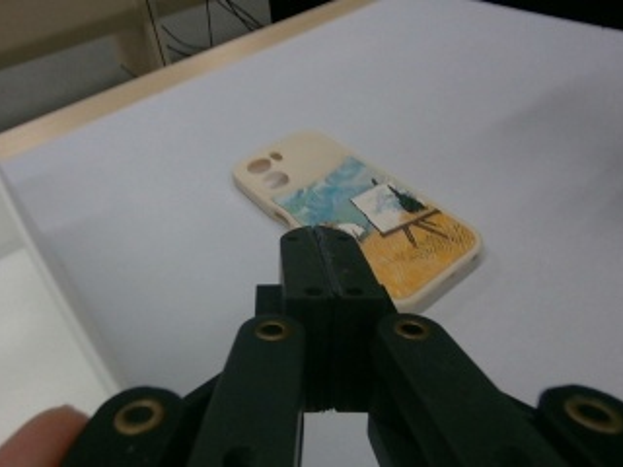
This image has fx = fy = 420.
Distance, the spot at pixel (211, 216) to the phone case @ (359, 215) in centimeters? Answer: 10.1 cm
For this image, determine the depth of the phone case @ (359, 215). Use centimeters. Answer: 26.7 cm
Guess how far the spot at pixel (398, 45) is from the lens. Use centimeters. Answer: 47.0 cm
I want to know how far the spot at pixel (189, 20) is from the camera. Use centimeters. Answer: 204.1 cm
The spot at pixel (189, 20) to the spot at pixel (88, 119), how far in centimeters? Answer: 190.5 cm
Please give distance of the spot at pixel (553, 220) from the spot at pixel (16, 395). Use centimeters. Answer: 32.2 cm
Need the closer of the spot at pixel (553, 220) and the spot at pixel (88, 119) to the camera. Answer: the spot at pixel (553, 220)
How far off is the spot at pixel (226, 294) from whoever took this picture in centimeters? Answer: 24.2 cm
